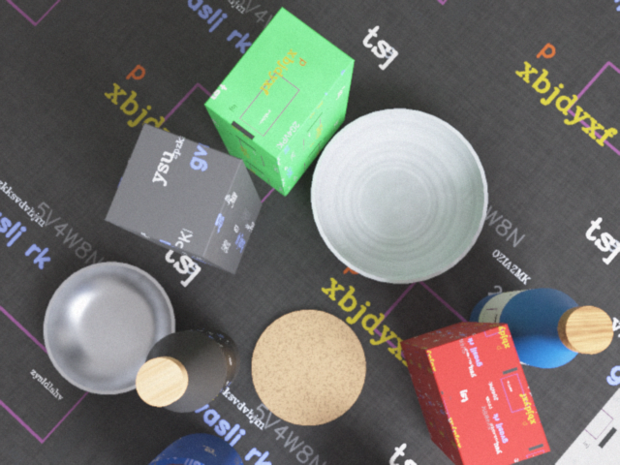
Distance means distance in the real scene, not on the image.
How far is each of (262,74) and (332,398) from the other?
30.9cm

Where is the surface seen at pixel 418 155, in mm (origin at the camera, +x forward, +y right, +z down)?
(732, 101, -72)

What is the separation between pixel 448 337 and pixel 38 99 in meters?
0.447

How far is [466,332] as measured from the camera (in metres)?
0.588

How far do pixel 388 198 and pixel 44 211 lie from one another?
1.067ft

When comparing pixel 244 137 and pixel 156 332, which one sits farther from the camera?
pixel 156 332

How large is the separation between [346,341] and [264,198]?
154 mm

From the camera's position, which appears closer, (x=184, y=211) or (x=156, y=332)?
(x=184, y=211)

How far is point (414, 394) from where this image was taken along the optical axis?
0.718 metres

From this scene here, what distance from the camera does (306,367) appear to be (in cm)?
71.7

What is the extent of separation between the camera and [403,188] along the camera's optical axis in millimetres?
734

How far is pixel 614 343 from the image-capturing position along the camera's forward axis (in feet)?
2.371

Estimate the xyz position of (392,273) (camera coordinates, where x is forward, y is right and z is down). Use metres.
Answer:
(0.701, 0.074, 0.037)

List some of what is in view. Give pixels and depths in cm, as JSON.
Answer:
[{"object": "box", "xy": [475, 394], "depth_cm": 55.3}]

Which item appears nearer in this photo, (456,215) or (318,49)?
(318,49)

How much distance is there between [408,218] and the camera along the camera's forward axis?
0.731 metres

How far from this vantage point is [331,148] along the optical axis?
699mm

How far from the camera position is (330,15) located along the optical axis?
757mm
